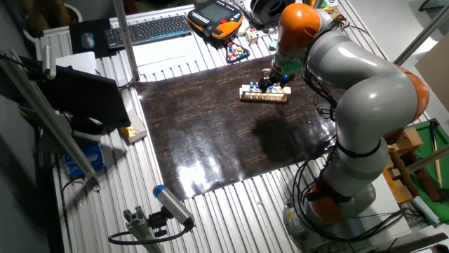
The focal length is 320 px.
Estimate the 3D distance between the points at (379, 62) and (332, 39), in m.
0.137
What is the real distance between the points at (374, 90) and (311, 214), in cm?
45.5
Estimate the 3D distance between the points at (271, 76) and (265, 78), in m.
0.025
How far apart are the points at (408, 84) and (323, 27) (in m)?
0.370
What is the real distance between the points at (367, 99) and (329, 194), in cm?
34.1
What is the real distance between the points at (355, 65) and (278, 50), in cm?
33.5
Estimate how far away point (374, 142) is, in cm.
75.7
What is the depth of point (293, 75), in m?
1.270
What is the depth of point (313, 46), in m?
0.881
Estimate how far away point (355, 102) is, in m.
0.713
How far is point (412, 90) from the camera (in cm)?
70.7
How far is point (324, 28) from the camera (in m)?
1.001
